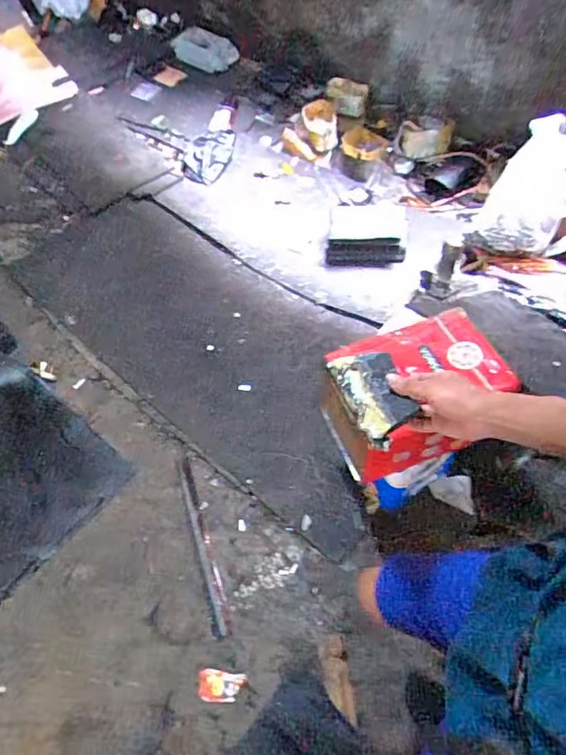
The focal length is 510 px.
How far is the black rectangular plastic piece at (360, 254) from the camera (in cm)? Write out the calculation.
Opposite edges: (324, 252), (405, 252)
Actual size: about 29.8 cm
Size in the image = 405 - 324 = 81 px
Depth = focal length * actual size / size in the image = 510 * 29.8 / 81 = 187.6 cm
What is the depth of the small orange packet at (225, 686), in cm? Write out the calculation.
Opposite edges: (197, 682), (247, 682)
Actual size: about 11.6 cm
Size in the image = 247 - 197 = 50 px
Depth = focal length * actual size / size in the image = 510 * 11.6 / 50 = 118.3 cm
